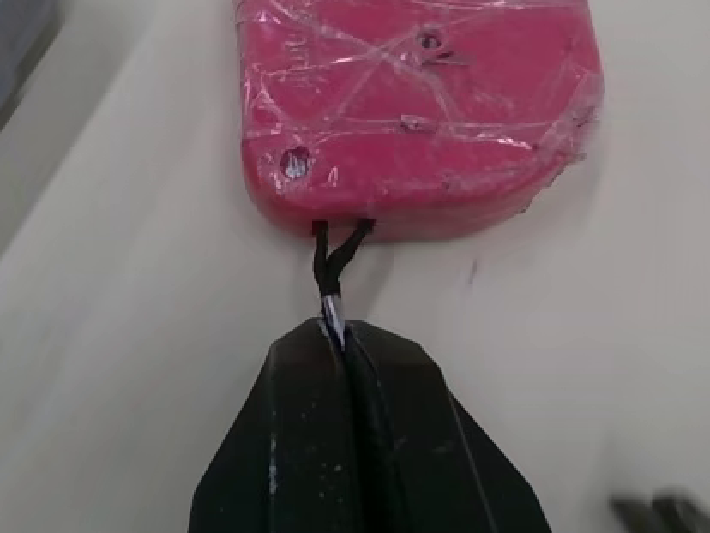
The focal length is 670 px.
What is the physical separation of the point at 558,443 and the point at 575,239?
0.04 m

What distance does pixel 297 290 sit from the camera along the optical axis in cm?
11.0

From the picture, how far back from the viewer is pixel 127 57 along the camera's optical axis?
0.12 m

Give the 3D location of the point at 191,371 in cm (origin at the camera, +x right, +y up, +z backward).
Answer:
(-2.7, -1.7, -10.5)

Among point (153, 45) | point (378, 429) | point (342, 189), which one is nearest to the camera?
point (378, 429)

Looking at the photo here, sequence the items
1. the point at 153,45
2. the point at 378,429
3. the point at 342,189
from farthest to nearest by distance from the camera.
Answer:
the point at 153,45 > the point at 342,189 > the point at 378,429

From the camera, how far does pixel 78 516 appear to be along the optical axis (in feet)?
0.31

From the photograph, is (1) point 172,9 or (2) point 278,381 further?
(1) point 172,9

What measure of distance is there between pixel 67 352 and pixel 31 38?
0.06 m

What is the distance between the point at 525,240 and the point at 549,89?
25mm

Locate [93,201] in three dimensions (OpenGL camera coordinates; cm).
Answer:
(-4.6, 1.1, -11.4)

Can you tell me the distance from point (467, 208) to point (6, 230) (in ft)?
0.25

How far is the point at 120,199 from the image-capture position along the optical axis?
114 millimetres

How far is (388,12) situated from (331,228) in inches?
1.45

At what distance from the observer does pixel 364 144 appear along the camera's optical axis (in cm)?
10.2

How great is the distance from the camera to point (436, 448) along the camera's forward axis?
0.07 metres

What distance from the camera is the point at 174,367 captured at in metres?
0.10

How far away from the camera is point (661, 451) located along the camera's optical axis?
0.11 m

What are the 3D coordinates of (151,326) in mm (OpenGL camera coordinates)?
(-34, -10, -107)

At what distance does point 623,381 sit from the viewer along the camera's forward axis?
0.11 meters

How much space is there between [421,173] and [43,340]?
0.07 metres

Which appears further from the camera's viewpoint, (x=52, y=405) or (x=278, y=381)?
(x=52, y=405)

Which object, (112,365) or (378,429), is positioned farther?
(112,365)
